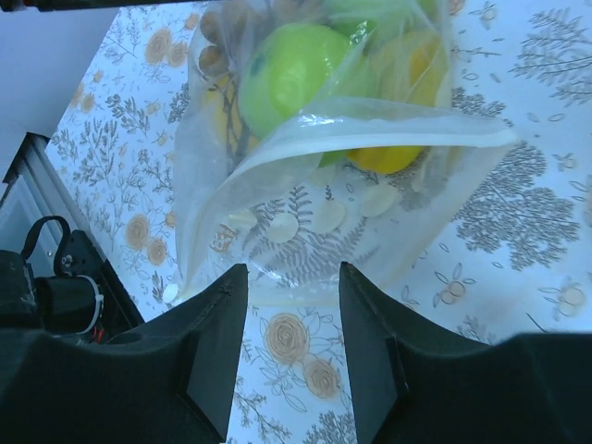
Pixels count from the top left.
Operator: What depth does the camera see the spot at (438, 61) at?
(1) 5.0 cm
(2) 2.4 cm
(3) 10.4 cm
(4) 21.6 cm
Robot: (4) 21.6 cm
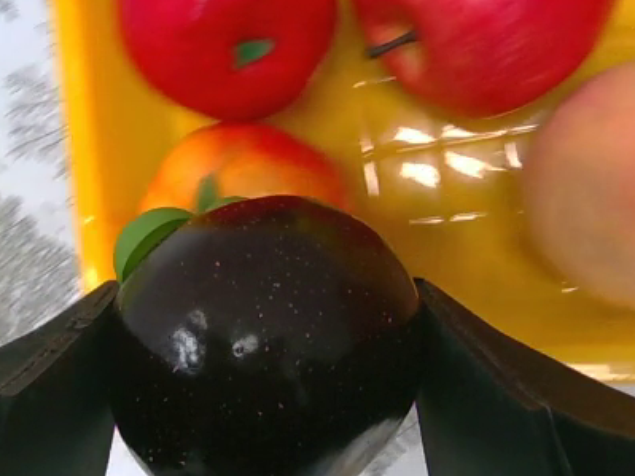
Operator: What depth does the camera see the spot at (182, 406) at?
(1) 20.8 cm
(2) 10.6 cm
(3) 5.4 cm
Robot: (2) 10.6 cm
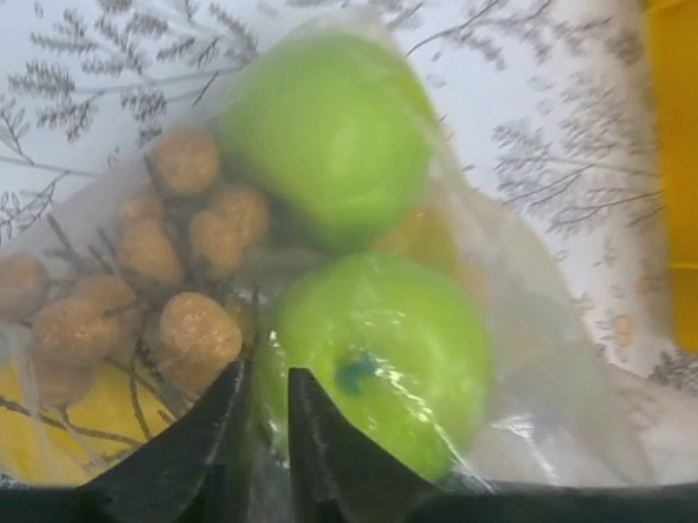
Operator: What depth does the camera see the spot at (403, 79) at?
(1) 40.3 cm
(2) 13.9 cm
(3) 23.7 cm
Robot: (3) 23.7 cm
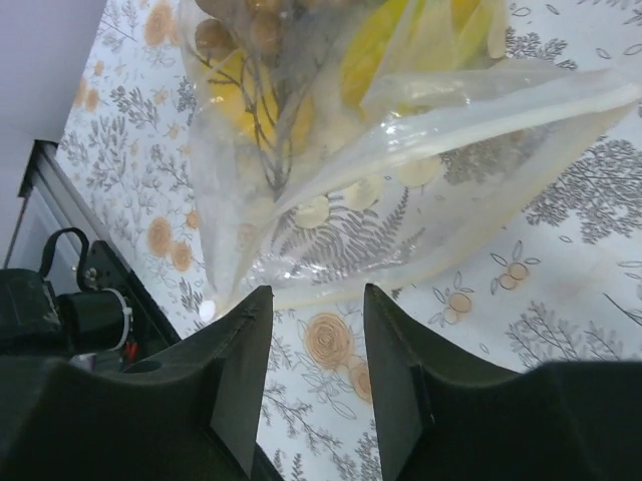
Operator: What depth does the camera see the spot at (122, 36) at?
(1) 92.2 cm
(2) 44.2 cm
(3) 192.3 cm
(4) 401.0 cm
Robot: (2) 44.2 cm
